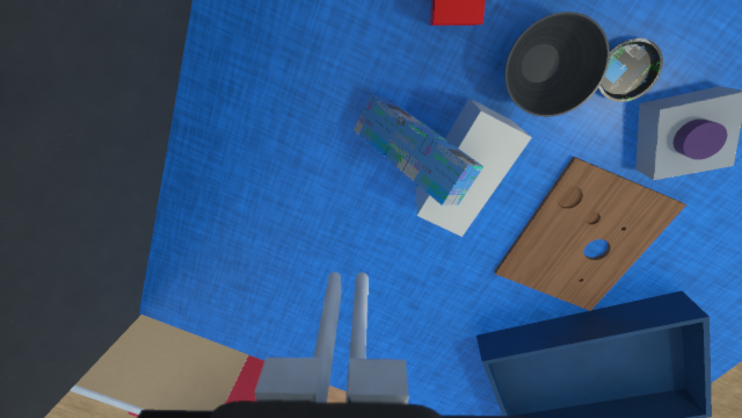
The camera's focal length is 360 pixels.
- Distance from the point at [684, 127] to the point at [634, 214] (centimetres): 13.0
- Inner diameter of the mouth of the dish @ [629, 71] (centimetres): 6.1
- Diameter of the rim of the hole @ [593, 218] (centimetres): 1.9
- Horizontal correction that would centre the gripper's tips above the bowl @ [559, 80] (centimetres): 18.2
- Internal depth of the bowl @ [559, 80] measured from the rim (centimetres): 5.0
